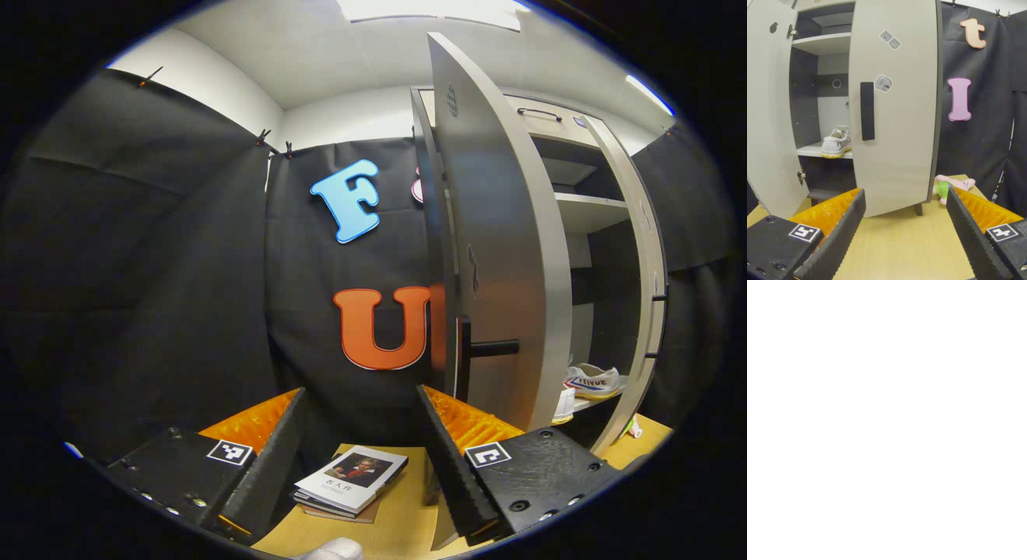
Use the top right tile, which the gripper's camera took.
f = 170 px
The sneaker at [836, 142] and the surface at [986, 161] sit about 112.3 centimetres from each other.
The surface at [977, 163] has a depth from the camera of 113.2 centimetres.
Measured in 3D, the distance from the surface at [977, 163] to the surface at [856, 21] is 124.8 centimetres.
The depth of the sneaker at [836, 142] is 50.5 centimetres.
Weighing the surface at [986, 161] against the surface at [856, 21] for camera distance, the nearer is the surface at [856, 21].
